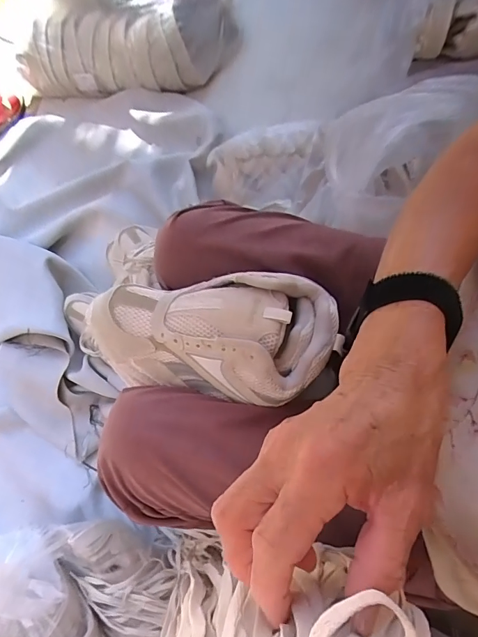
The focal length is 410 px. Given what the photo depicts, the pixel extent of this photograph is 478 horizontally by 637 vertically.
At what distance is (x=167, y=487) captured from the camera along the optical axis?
0.339 m

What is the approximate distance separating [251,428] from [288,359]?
68 millimetres

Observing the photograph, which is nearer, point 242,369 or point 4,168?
point 242,369

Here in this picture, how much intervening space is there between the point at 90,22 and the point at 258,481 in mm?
1209

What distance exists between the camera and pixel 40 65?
1114mm

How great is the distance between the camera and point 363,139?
0.634 m

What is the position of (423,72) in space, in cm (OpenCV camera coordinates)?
(40.8, -54.1, 104.4)

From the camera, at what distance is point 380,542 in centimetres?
16.7

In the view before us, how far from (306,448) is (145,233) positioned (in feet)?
2.192

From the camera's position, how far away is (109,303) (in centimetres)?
39.4

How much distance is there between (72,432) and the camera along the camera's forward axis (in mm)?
766

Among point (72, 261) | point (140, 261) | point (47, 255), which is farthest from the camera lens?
point (72, 261)

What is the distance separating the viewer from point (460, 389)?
0.331 metres

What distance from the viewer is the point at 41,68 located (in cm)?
111.9

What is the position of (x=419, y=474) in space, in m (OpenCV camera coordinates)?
(0.079, 0.069, 0.179)

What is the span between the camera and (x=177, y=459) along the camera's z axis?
32.9cm

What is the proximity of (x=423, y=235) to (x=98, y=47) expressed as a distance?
3.602 ft

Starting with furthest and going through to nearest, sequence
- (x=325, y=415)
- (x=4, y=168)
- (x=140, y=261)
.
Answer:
(x=4, y=168), (x=140, y=261), (x=325, y=415)

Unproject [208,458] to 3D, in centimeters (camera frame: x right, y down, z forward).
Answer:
(-2.6, 11.7, 33.0)

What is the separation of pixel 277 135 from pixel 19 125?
2.326 ft

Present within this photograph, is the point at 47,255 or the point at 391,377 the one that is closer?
the point at 391,377

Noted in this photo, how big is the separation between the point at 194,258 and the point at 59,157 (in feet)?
2.932

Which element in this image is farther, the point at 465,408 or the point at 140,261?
the point at 140,261
